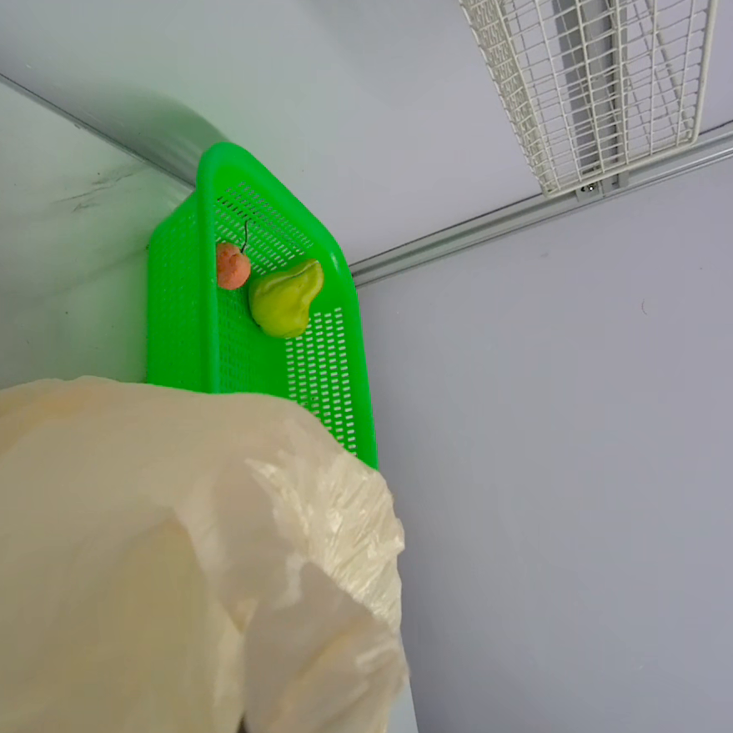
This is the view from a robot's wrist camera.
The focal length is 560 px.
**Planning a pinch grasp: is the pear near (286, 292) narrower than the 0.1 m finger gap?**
yes

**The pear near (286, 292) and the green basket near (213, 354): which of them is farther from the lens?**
the pear

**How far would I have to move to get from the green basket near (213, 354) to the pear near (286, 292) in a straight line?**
0.215 m

